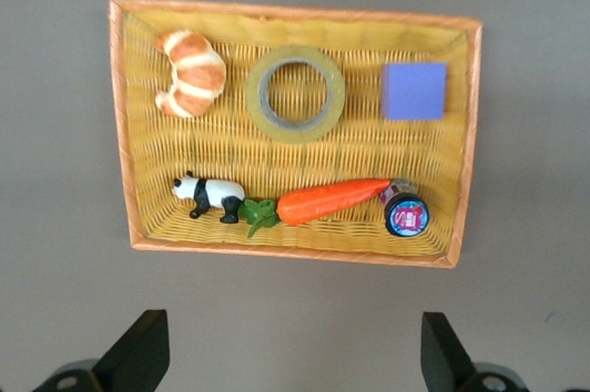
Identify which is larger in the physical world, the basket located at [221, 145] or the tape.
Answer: basket
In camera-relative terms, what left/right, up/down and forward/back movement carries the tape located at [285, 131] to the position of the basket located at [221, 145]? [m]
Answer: left 0.086, down 0.013, forward 0.052
